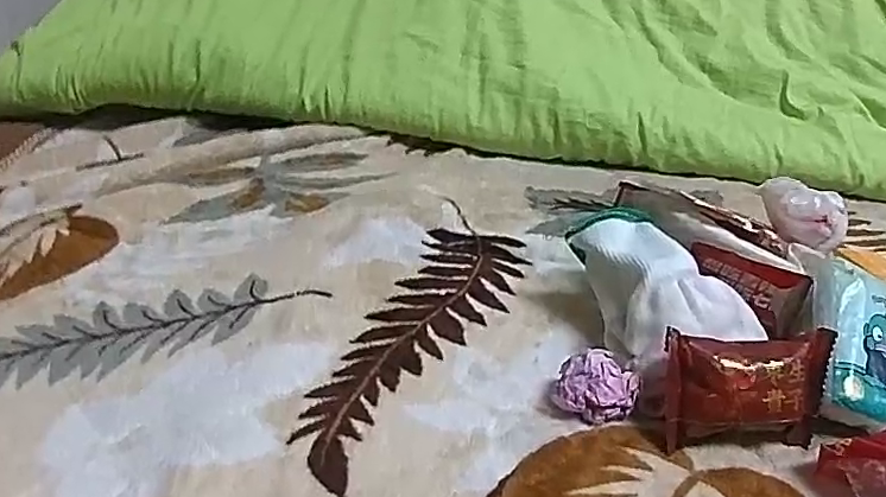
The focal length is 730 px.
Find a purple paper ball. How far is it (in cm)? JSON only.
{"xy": [595, 384], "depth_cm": 28.9}
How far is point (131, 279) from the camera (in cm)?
37.6
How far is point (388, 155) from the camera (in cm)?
55.2
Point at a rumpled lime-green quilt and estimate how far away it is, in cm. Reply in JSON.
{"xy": [568, 0], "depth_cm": 58.6}
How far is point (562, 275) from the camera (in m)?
0.40
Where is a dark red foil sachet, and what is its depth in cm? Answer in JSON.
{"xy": [741, 384], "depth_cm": 26.6}
